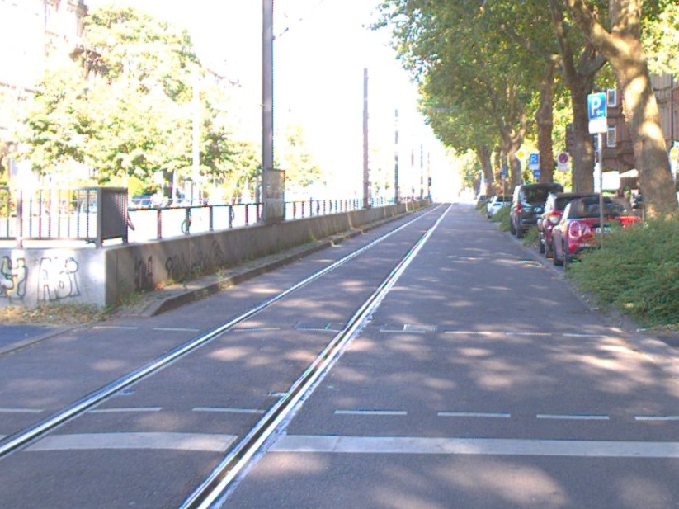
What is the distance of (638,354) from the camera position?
1198 centimetres

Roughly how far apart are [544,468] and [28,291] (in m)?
10.9

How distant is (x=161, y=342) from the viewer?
12879 mm

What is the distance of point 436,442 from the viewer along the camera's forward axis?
7525 mm

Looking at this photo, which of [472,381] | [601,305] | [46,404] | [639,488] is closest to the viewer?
[639,488]

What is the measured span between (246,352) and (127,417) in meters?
3.74

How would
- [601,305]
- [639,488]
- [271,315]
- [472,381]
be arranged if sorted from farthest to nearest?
[601,305], [271,315], [472,381], [639,488]

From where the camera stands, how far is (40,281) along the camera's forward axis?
1647 centimetres

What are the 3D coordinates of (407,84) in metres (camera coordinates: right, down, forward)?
(3.87, -9.15, 75.13)

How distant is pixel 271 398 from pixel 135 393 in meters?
0.99

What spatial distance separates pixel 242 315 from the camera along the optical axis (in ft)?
52.8

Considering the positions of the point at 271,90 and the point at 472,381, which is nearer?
the point at 472,381

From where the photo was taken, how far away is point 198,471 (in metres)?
6.73

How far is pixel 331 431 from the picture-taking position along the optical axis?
7768 millimetres

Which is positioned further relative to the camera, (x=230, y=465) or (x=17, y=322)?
(x=17, y=322)

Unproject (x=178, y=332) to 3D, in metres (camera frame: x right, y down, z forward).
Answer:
(-1.64, 0.76, 14.03)

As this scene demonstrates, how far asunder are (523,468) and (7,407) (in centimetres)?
365

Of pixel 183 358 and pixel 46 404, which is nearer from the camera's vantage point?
pixel 46 404

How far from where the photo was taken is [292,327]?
561 inches

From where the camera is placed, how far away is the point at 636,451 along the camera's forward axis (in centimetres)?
726

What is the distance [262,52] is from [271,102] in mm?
1107

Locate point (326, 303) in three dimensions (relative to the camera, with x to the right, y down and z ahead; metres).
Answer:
(-0.17, 0.62, 17.64)

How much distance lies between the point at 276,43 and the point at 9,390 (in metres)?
21.8
